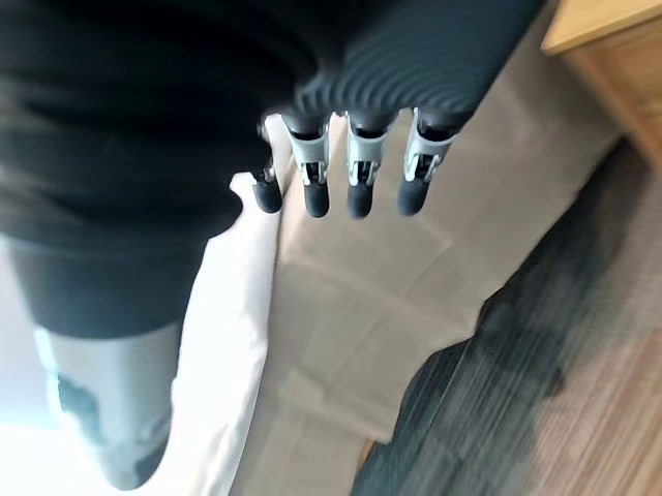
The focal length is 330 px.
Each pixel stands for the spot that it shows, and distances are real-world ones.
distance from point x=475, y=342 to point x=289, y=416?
0.480 m
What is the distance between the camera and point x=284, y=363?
0.470 m
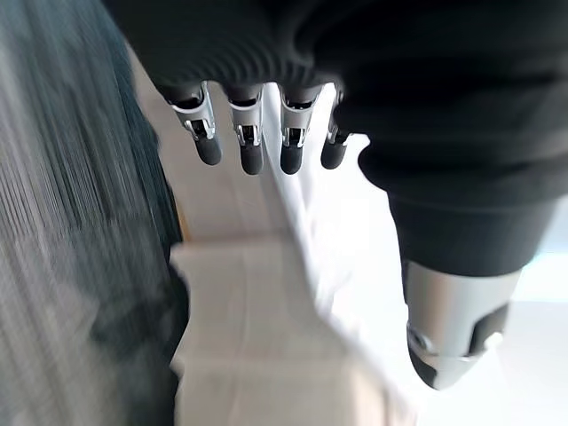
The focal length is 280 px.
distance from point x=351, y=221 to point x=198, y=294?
0.288 m
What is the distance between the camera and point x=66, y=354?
0.552 m
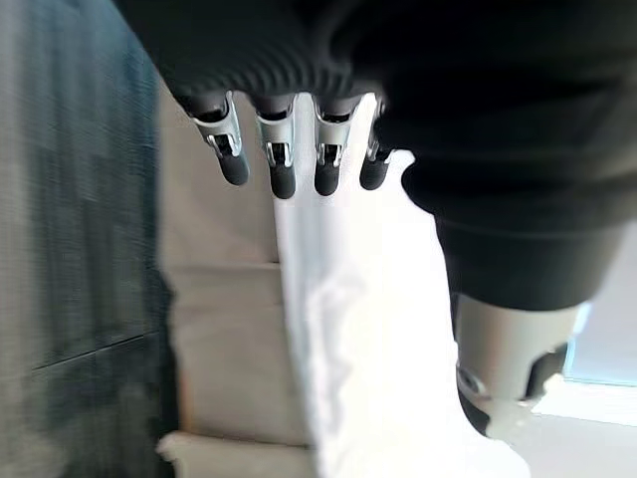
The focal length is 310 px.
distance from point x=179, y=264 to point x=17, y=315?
0.336 m
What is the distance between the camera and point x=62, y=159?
0.583 m
